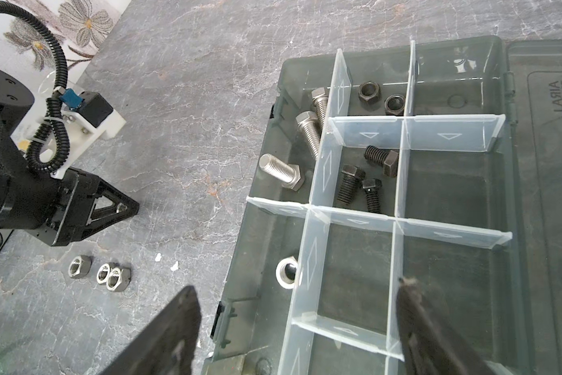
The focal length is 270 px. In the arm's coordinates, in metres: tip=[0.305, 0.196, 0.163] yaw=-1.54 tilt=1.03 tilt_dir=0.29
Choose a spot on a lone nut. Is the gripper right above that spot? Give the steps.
Lone nut: at (286, 274)
Where the gripper would land: (368, 310)
Error right in the picture: about -0.068 m
Error up in the picture: about 0.026 m
Picture right, in the arm's axes = (cos(yaw), sin(yaw)) = (cos(-1.54), sin(-1.54)) = (0.031, -1.000)
Picture up, in the arm's axes = (-sin(yaw), cos(yaw)) = (1.000, 0.031)
Move = error right * picture right + error up * picture up = -0.068 * (0.031, -1.000) + 0.026 * (1.000, 0.031) = (0.024, 0.069) m
New position = tip + move = (0.305, 0.196) + (0.024, 0.069) = (0.329, 0.265) m
Length of the move = sqrt(0.024^2 + 0.069^2) = 0.073 m
Lined up (within 0.02 m)? 0.073 >= 0.02, so no
